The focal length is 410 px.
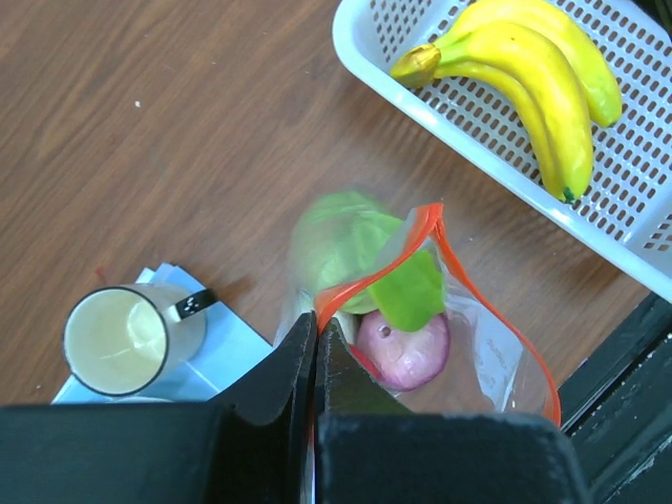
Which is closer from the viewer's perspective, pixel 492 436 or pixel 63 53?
pixel 492 436

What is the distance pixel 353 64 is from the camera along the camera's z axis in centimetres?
29.1

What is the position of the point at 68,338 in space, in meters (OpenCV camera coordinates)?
(-0.221, 0.067, 0.326)

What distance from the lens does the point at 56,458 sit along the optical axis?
0.102 ft

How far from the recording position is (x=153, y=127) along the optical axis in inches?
16.07

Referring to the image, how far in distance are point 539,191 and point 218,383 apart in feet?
0.867

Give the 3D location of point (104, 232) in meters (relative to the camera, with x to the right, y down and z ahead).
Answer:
(-0.243, -0.023, 0.413)

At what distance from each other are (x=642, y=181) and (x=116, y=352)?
505 mm

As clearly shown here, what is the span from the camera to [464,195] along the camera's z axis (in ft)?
1.270

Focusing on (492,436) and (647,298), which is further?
(647,298)

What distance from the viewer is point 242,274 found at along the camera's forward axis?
403mm

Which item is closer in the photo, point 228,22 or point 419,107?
point 419,107

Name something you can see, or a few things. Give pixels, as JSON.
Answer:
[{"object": "orange-red zip strip", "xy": [432, 215]}]

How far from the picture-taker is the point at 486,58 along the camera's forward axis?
0.324 meters

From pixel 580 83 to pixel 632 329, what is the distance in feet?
0.750

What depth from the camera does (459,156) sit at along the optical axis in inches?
15.23

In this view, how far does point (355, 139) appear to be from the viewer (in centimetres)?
39.4

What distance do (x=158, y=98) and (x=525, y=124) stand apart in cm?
35.0
